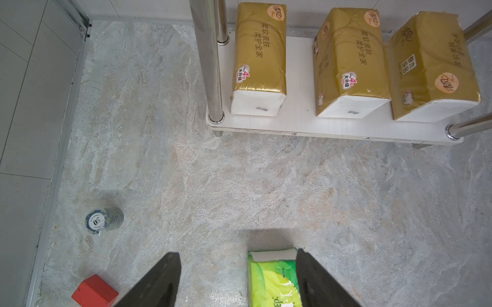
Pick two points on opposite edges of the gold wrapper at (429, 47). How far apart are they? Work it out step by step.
True size ≈ 15.4 cm
Endpoints: (425, 11), (437, 111)
Size in pixels = √((437 - 425)² + (111 - 11)²) = 101 px
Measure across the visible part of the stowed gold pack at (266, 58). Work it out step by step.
True size ≈ 7.5 cm
Endpoints: (235, 57), (285, 60)
Size in pixels = √((285 - 235)² + (60 - 57)²) = 50 px
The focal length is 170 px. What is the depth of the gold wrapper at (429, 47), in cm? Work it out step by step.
Distance from the camera = focal length × true size / size in pixels = 170 × 15.4 / 101 = 25.9 cm
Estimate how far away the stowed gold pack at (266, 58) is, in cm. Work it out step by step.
Distance from the camera = focal length × true size / size in pixels = 170 × 7.5 / 50 = 25.5 cm
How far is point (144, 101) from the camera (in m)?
0.380
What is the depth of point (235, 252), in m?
0.331
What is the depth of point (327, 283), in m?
0.067
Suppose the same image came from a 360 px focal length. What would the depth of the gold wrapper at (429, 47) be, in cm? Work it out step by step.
Distance from the camera = focal length × true size / size in pixels = 360 × 15.4 / 101 = 54.9 cm
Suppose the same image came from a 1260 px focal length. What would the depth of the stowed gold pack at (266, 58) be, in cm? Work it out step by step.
Distance from the camera = focal length × true size / size in pixels = 1260 × 7.5 / 50 = 189.0 cm
